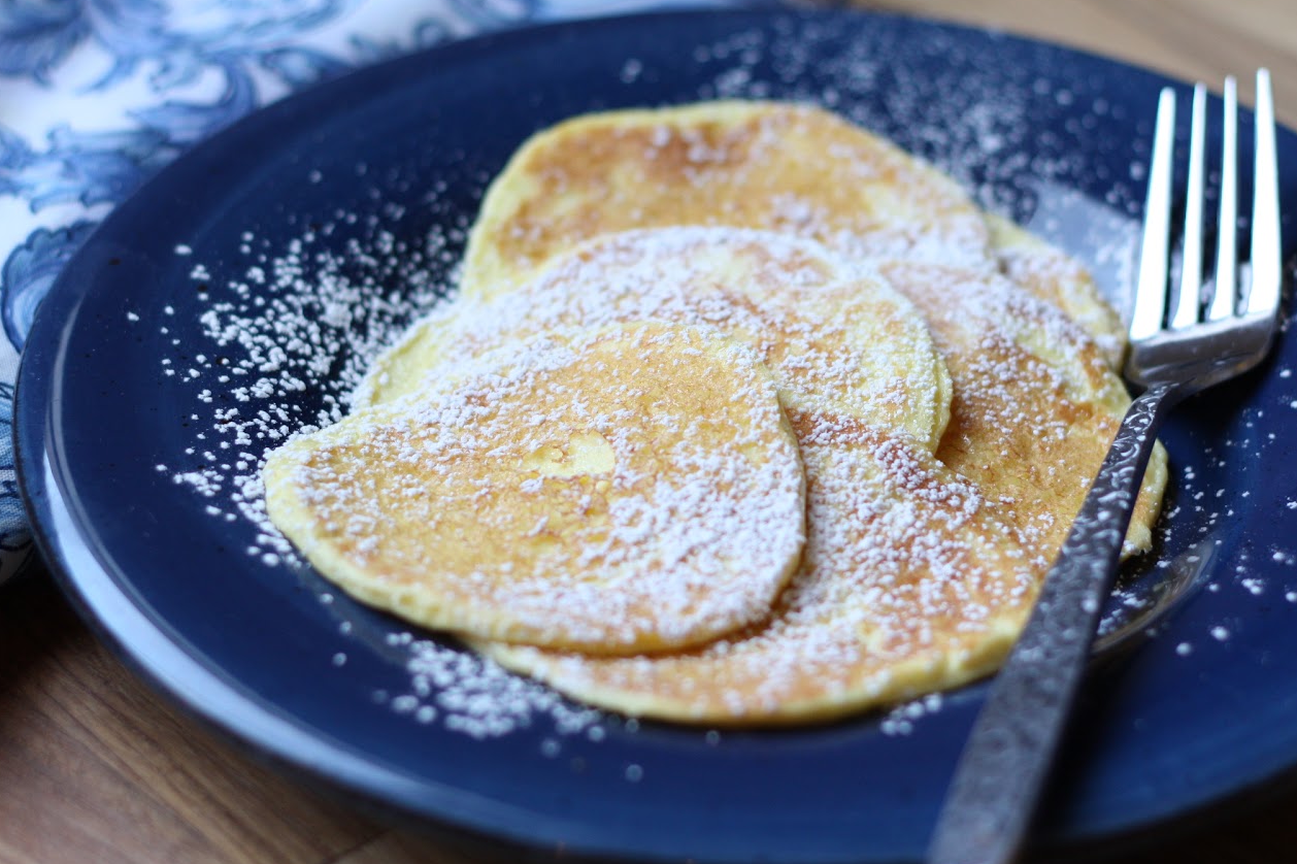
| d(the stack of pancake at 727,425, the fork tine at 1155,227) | 11.9 cm. |
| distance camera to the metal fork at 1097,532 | 34.3 cm. |
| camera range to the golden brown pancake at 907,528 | 35.0 cm. |
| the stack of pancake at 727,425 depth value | 36.0 cm. |
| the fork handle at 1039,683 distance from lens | 31.4 cm. |
